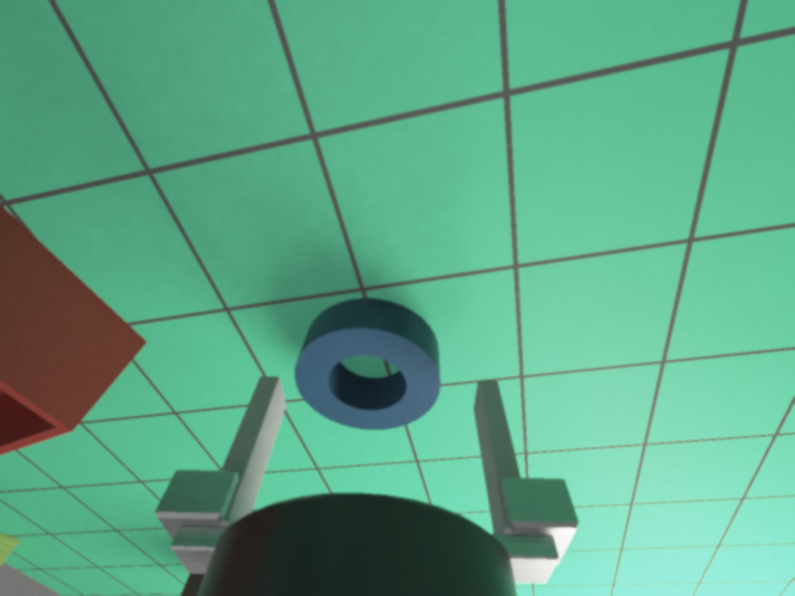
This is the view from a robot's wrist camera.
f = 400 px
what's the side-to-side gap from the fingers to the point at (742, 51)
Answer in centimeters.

right by 9.8 cm

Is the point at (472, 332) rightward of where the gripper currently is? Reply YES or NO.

YES

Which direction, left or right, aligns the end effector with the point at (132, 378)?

left

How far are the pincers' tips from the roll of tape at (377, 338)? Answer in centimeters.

2.3 cm

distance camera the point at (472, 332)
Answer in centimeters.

16.8 cm

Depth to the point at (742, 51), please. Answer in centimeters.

10.7 cm

